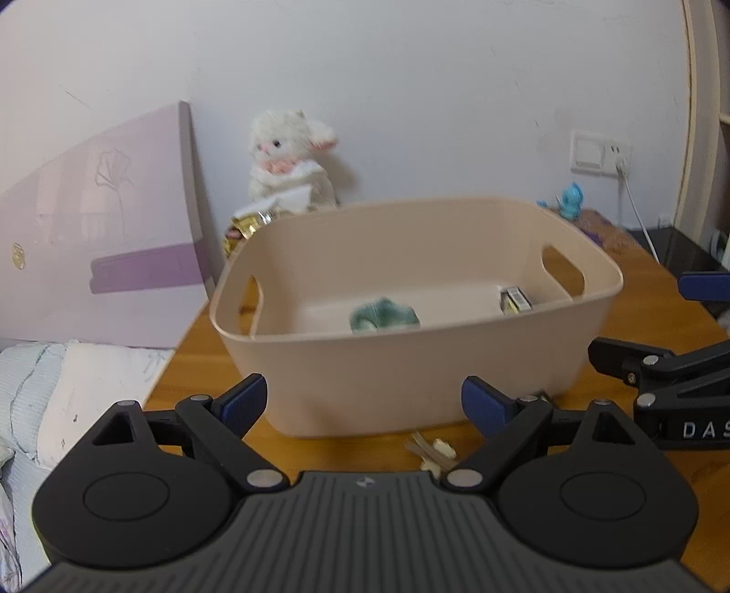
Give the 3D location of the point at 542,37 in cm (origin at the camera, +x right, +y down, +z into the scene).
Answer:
(33.7, -49.6, 43.7)

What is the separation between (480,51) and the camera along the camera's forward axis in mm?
475

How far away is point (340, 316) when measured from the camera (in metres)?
0.372

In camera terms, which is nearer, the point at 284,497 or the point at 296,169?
the point at 284,497

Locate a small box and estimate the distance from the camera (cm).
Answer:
(514, 299), 33.0 cm

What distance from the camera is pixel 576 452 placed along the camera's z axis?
2.38 inches

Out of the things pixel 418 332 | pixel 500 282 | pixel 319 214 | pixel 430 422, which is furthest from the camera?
pixel 500 282

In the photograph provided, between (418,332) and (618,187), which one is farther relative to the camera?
(618,187)

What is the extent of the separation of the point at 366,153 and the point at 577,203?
42.5 centimetres

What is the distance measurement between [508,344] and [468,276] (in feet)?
0.673

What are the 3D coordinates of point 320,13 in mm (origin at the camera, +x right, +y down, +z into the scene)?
(-82, -509, 446)

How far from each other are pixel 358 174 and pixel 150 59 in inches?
20.86

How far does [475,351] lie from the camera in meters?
0.183

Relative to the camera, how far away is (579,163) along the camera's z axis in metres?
0.572

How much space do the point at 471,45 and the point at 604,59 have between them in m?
0.302

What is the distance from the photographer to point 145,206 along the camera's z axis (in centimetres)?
57.8

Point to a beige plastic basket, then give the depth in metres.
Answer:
(365, 379), 0.191 metres

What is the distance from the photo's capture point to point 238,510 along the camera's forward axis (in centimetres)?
5.0

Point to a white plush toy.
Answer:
(288, 160)

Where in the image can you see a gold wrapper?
[249,224]

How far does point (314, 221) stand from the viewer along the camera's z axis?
0.333 m
